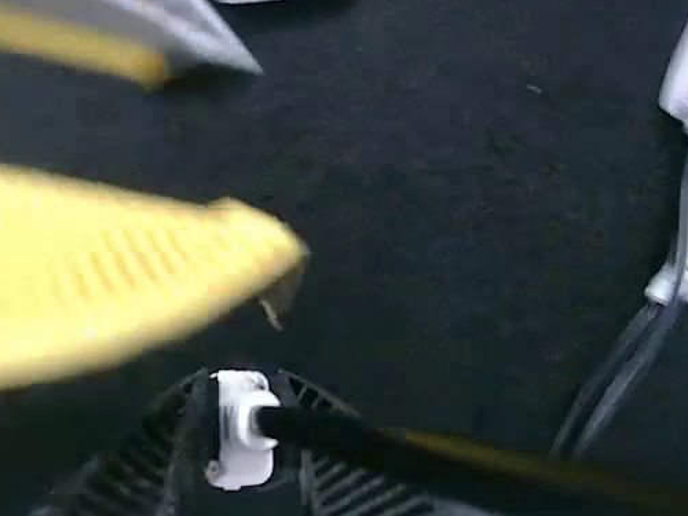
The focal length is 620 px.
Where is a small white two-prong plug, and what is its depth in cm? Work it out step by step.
Pixel: (238, 439)
Endpoints: (238, 488), (250, 371)
Span in pixels = √((250 − 238)² + (488 − 371)²) = 118 px
Real span ≈ 2.3 cm
Distance = focal length × real span ÷ span in pixels = 620 × 2.3 ÷ 118 = 12.1 cm
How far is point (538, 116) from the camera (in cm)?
21.0
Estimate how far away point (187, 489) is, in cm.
10.1
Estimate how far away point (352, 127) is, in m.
0.202
